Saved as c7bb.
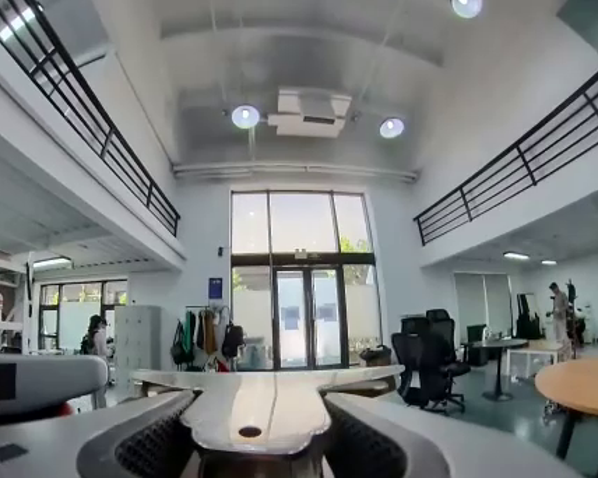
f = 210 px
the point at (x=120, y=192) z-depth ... 2.02 m
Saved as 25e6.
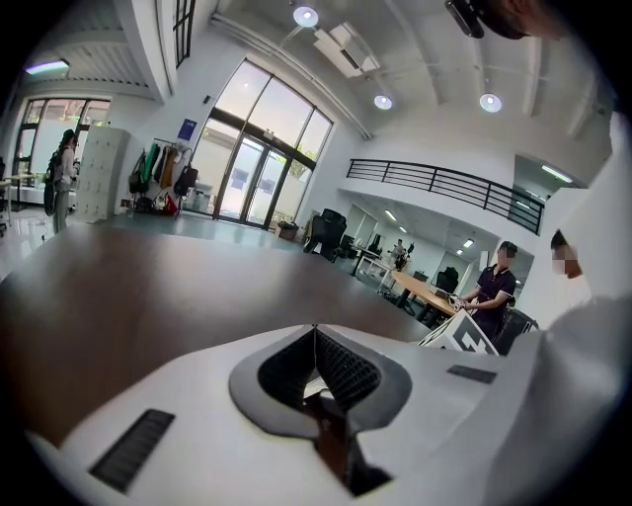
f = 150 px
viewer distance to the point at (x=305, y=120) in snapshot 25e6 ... 3.92 m
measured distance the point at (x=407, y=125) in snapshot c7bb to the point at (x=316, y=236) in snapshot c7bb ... 4.02 m
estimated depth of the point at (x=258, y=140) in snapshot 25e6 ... 3.46 m
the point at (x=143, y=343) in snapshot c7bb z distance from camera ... 2.99 m
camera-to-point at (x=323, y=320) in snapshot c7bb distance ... 4.67 m
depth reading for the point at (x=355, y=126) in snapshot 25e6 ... 4.52 m
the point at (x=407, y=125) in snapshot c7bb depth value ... 5.59 m
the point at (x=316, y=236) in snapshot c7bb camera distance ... 5.40 m
